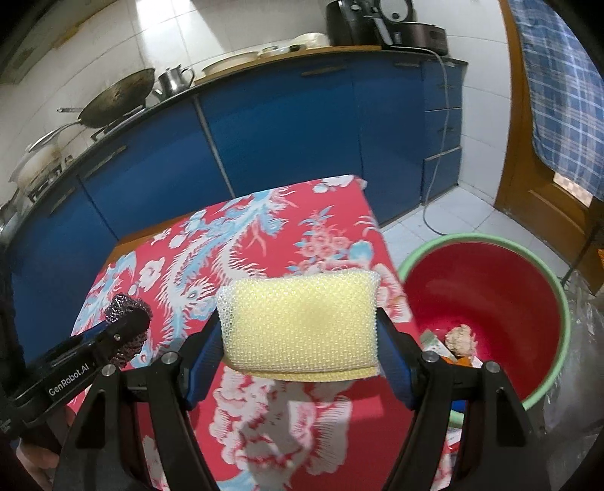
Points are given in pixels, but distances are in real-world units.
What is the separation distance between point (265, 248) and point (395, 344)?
0.24 m

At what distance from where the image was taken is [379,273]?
22.9cm

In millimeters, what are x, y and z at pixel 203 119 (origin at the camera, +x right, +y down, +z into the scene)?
(-247, -331, 489)

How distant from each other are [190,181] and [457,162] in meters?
1.35

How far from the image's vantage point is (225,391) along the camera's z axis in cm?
17.3

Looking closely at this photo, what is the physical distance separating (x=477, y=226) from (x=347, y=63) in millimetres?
972

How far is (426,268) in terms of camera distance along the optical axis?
0.27m

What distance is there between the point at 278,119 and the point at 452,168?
1047mm

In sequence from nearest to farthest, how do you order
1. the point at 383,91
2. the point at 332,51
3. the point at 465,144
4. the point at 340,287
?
1. the point at 340,287
2. the point at 332,51
3. the point at 383,91
4. the point at 465,144

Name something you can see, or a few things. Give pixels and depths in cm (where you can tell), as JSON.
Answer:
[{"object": "grey cable", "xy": [444, 132]}, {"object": "scourer", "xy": [126, 303], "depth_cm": 14.9}, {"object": "wok", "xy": [113, 98]}, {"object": "cloth", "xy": [265, 246], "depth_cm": 30.1}, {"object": "kettle", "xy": [174, 80], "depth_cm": 63.0}, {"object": "yellow netted sponge", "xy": [302, 321], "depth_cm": 9.8}]

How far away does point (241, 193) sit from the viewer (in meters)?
0.66

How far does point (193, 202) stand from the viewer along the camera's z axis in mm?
600

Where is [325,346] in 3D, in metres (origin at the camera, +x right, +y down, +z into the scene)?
(0.011, 0.042, 0.094)

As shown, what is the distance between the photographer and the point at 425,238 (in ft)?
3.16

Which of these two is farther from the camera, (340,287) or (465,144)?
(465,144)

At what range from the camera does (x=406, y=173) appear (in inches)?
36.33

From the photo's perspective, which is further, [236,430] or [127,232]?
[127,232]

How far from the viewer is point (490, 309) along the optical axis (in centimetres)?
29.7
